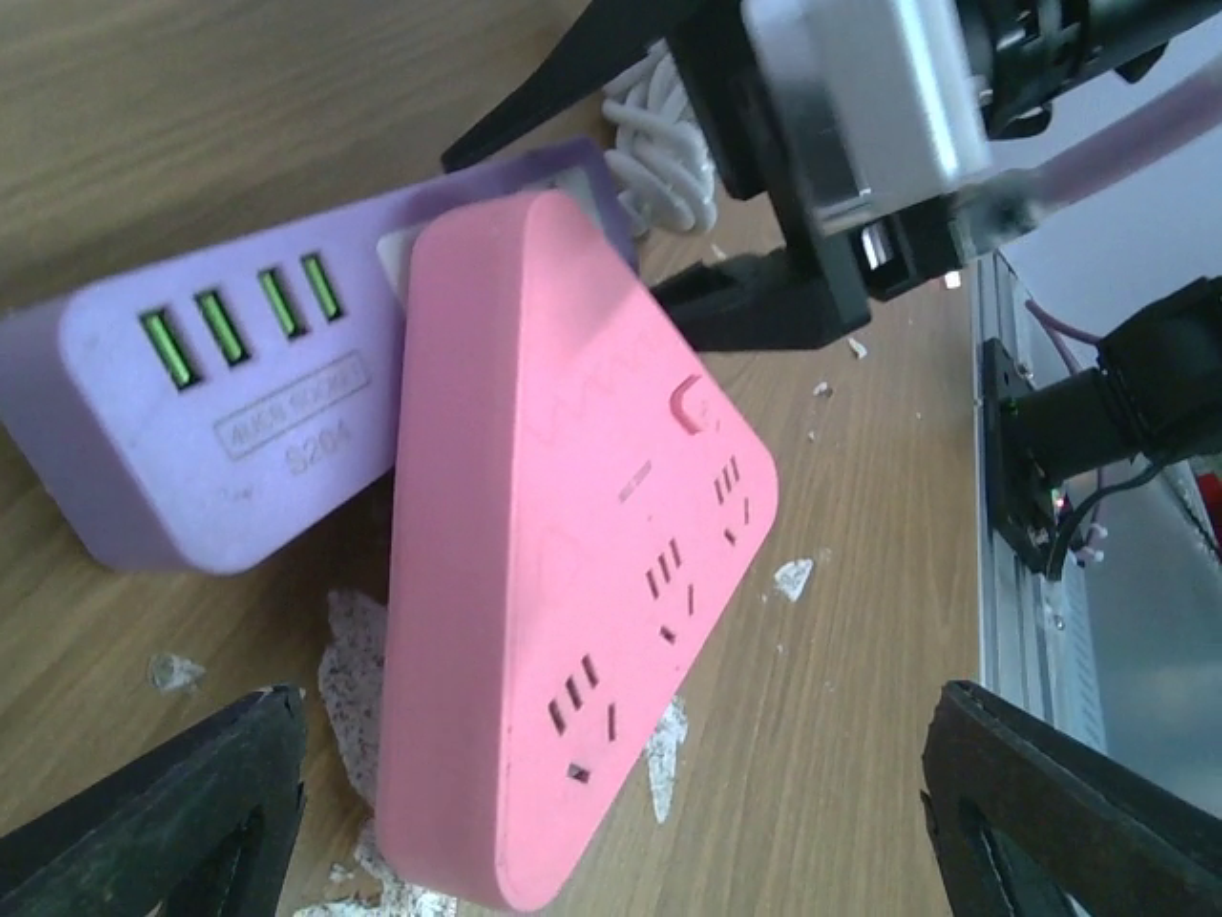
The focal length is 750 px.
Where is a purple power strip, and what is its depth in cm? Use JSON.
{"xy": [210, 421], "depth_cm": 11.7}
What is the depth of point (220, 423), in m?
0.12
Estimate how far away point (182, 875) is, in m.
0.07
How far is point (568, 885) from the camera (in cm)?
17.0
